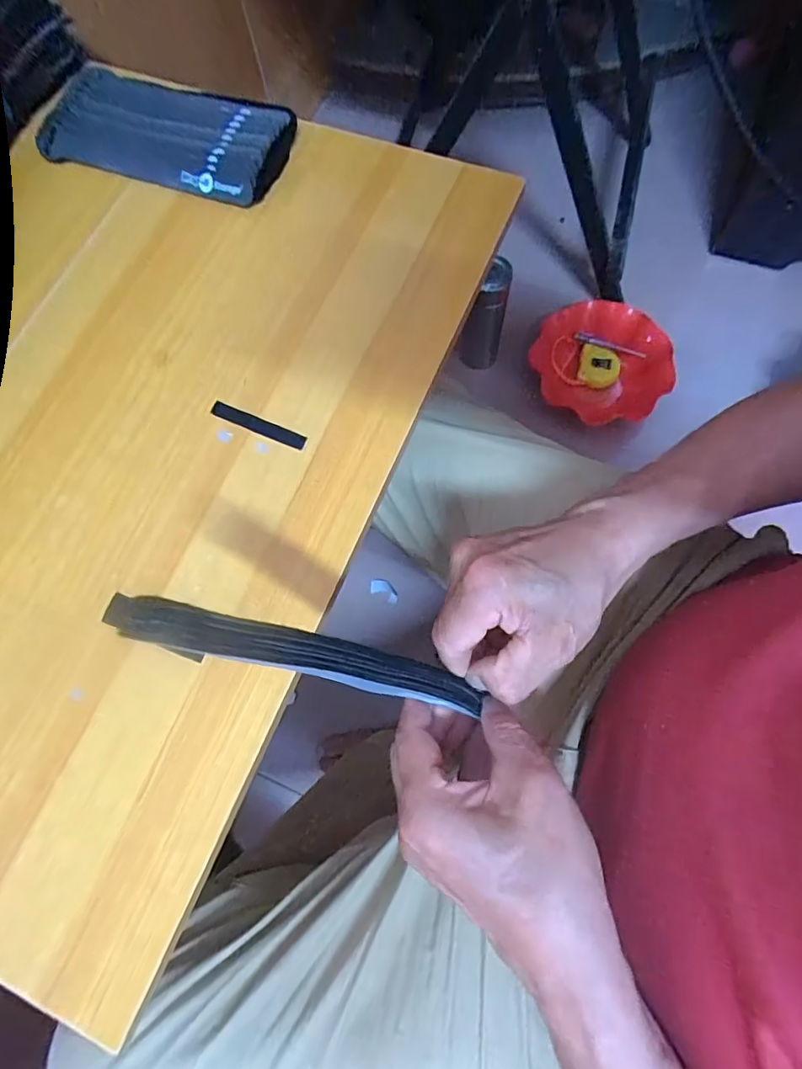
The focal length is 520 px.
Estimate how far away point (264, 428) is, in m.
0.35
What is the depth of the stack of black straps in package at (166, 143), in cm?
41.2
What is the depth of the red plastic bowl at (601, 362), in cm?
86.6
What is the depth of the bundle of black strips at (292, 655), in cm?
23.8
